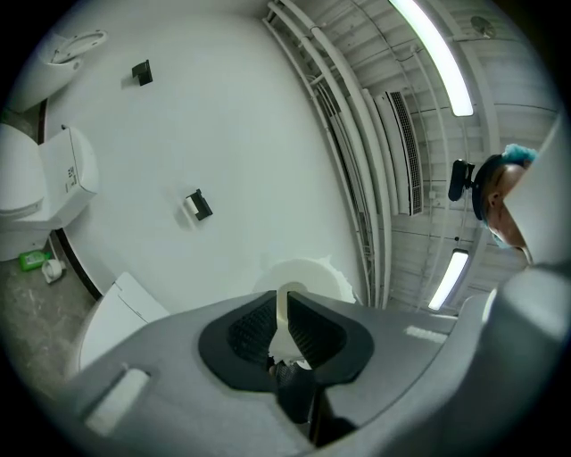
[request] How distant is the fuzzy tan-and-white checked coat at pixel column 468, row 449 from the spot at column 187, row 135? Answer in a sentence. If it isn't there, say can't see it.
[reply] can't see it
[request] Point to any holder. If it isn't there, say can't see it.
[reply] column 197, row 206
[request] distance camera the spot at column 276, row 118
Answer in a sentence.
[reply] The depth is 108.9 cm.
